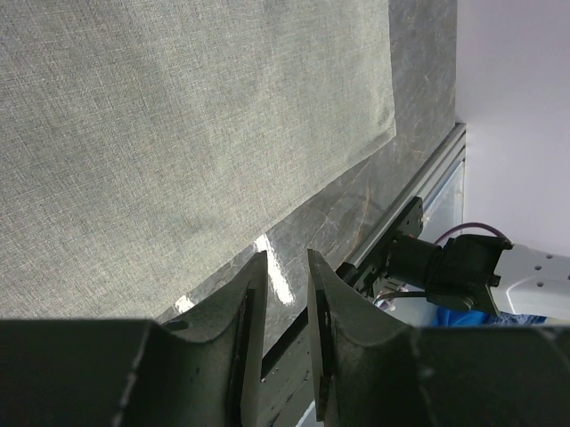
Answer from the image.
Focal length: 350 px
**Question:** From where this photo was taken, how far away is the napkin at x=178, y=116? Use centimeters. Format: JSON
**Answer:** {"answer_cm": 21.2}

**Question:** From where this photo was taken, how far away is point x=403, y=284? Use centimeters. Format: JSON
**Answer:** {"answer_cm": 51.2}

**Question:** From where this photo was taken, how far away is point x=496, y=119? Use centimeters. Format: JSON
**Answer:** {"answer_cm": 59.0}

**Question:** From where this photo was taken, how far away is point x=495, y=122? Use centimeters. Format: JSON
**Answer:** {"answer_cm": 59.5}

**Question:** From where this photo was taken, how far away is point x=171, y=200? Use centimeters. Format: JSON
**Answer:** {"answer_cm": 22.2}

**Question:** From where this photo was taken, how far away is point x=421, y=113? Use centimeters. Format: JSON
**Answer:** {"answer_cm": 47.6}

